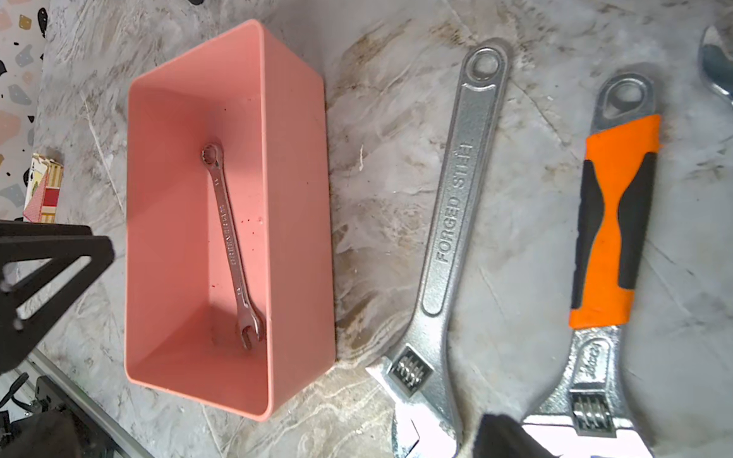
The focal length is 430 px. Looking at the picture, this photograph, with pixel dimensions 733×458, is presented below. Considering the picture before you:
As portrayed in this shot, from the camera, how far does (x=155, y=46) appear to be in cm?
44.1

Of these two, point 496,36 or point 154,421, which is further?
point 154,421

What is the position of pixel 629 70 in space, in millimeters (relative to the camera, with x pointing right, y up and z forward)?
(130, 77, 245)

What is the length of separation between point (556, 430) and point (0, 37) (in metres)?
0.869

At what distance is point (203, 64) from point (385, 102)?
0.458 feet

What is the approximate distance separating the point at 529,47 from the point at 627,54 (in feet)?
0.150

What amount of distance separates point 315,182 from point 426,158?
7.8cm

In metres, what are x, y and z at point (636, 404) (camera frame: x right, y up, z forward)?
(0.126, -0.078, 0.245)

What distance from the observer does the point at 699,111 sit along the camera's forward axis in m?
0.233

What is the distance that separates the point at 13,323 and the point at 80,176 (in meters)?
0.403

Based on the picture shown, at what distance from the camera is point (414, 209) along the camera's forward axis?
0.297 metres

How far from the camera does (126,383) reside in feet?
1.479

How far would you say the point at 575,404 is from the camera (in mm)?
247

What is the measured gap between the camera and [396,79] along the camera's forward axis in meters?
0.303

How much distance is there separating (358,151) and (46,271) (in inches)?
8.56

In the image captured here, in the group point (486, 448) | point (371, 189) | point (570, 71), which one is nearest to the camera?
point (486, 448)

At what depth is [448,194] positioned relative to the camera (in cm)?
28.0

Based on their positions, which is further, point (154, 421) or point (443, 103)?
point (154, 421)

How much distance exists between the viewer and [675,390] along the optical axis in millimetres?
239

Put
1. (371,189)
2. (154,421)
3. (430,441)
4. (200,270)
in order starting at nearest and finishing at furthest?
(430,441)
(371,189)
(200,270)
(154,421)

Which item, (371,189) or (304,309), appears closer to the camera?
(304,309)

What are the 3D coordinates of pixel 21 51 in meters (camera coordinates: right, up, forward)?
(-0.593, 0.285, 0.612)

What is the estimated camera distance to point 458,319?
28.4 cm
